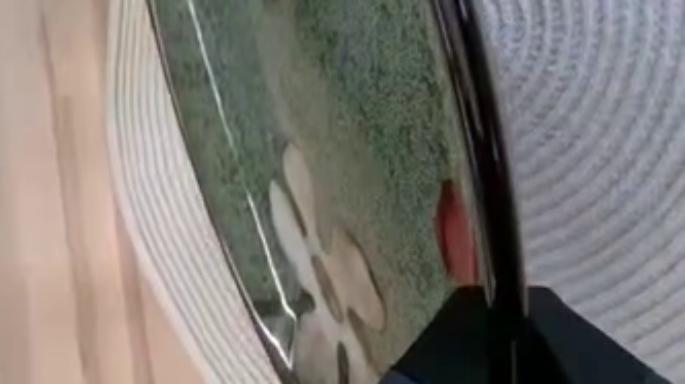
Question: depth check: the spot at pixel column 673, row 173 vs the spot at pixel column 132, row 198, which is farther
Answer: I'd go with the spot at pixel column 132, row 198.

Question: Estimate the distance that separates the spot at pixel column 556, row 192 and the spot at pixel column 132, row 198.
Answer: Best guess: 8.6 in.

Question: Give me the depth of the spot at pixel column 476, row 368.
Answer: It's roughly 2.9 in from the lens.

